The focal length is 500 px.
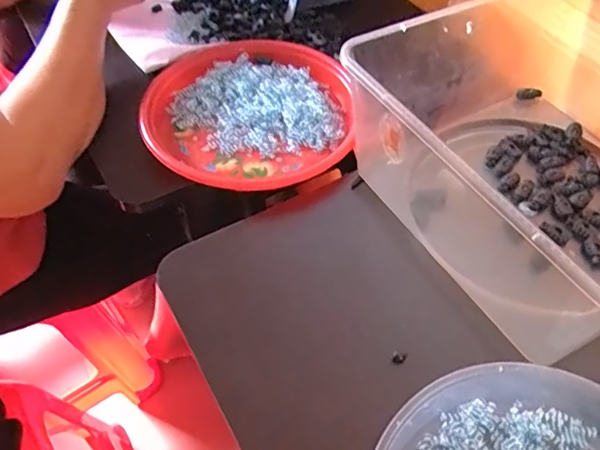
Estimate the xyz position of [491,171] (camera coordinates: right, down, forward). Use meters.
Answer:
(0.205, -0.058, 0.538)

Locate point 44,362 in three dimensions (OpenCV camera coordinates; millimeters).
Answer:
(-575, 310, 1147)

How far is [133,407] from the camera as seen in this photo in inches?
43.07

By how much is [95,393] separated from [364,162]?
0.828 metres

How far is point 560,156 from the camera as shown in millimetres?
543

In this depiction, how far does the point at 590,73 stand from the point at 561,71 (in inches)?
1.21

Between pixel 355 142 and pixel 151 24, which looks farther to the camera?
pixel 151 24

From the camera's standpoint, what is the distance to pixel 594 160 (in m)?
0.536

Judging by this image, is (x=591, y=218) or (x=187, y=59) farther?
(x=187, y=59)

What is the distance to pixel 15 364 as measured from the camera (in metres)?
1.127

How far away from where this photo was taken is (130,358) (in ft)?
3.657

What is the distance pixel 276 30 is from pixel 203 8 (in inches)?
5.14

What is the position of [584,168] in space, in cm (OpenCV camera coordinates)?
(30.6, -6.1, 53.6)

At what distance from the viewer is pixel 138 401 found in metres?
1.127

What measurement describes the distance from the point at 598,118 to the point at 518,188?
15.4 centimetres

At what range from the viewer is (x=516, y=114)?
0.583m

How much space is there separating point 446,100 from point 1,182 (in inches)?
17.32

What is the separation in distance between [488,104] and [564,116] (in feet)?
0.304

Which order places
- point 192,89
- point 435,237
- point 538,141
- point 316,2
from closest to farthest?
point 435,237
point 538,141
point 192,89
point 316,2

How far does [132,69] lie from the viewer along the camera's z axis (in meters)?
0.661

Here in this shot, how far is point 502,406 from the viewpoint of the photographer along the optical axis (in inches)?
14.65

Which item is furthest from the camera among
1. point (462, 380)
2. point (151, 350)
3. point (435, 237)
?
point (151, 350)

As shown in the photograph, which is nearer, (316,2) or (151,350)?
(316,2)
